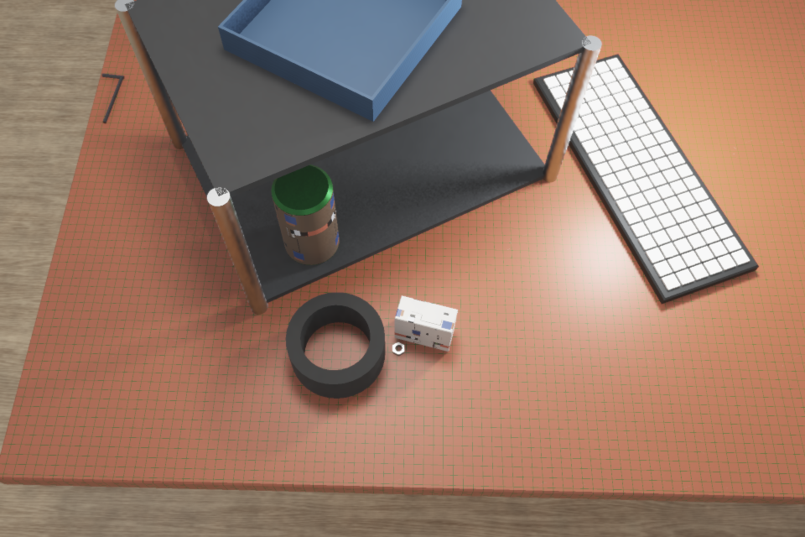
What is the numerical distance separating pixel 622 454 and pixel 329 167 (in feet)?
1.617

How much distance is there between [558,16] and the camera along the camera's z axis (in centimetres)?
79.6

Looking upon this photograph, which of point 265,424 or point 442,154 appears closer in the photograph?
point 265,424

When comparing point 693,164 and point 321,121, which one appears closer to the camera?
point 321,121

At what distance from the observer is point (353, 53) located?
76.6cm

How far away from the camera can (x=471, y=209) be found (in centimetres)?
96.1

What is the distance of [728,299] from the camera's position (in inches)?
35.88

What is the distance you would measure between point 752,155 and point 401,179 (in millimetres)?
465

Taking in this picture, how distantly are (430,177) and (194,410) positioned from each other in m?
0.403

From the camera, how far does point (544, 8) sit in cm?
80.1

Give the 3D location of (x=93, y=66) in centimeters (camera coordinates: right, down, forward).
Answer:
(-79.6, -52.0, 197.5)

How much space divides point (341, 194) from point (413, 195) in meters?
0.091

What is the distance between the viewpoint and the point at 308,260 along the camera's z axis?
0.902 metres

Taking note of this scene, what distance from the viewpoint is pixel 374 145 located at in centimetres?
99.9

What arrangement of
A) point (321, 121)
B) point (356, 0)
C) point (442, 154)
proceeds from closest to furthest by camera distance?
point (321, 121)
point (356, 0)
point (442, 154)

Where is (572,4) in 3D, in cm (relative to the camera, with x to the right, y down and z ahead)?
(25.1, -38.9, 113.1)

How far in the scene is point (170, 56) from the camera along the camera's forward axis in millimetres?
765
